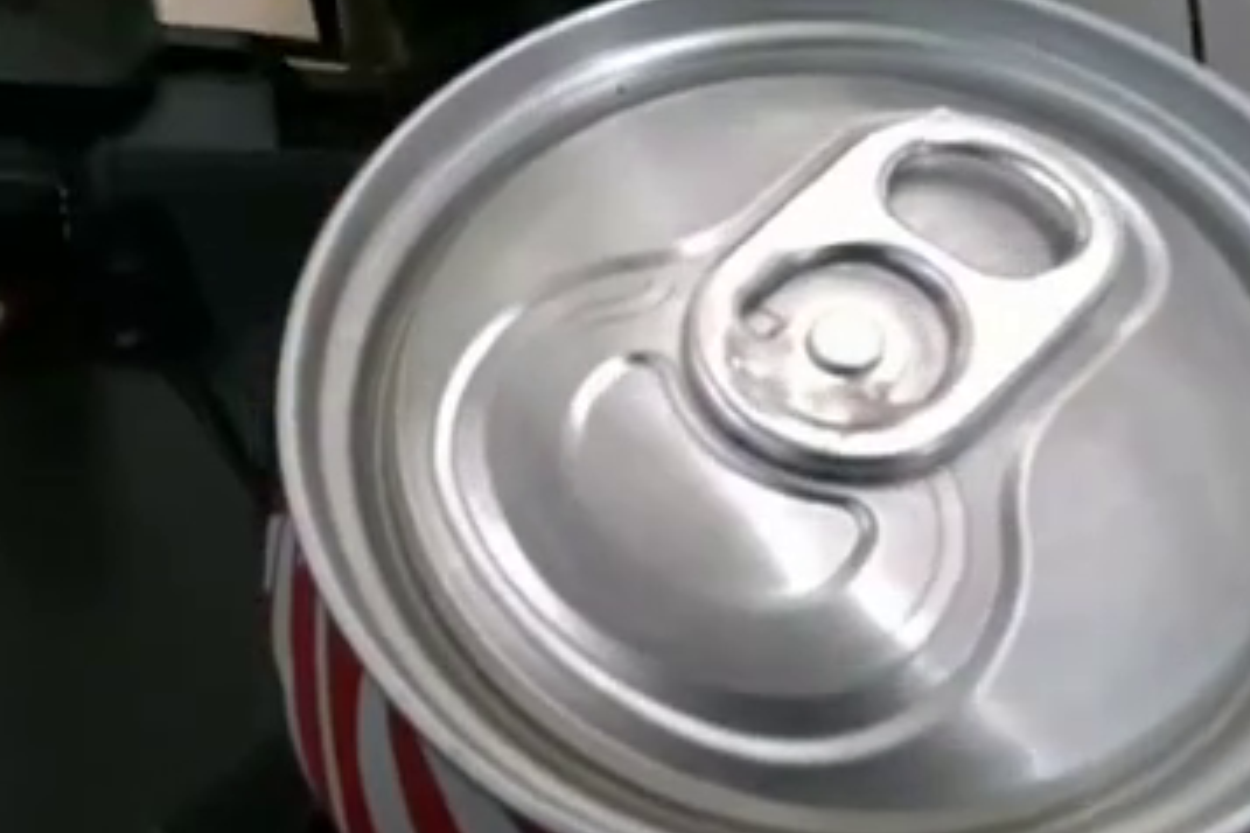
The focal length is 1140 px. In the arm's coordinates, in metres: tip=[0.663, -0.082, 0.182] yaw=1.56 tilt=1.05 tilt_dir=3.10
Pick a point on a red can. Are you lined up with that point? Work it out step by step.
Red can: pixel (873, 575)
Going straight down, the gripper lands at: (715, 735)
Error right in the image ≈ 0.002 m
Error up in the image ≈ -0.017 m, ignoring height (the point only appears above the landing spot because of the viewpoint)
Image right, in the arm's axes = (cos(yaw), sin(yaw)) = (cos(1.56), sin(1.56)) = (0.011, 1.000)
Image up, in the arm's axes = (-sin(yaw), cos(yaw)) = (-1.000, 0.011)
Move = error right * image right + error up * image up = 0.002 * (0.011, 1.000) + (-0.017) * (-1.000, 0.011) = (0.017, 0.002) m
New position = tip + move = (0.663, -0.082) + (0.017, 0.002) = (0.680, -0.080) m
Distance to move = sqrt(0.017^2 + 0.002^2) = 0.017 m
Lined up (within 0.02 m)? 0.017 < 0.02, so yes
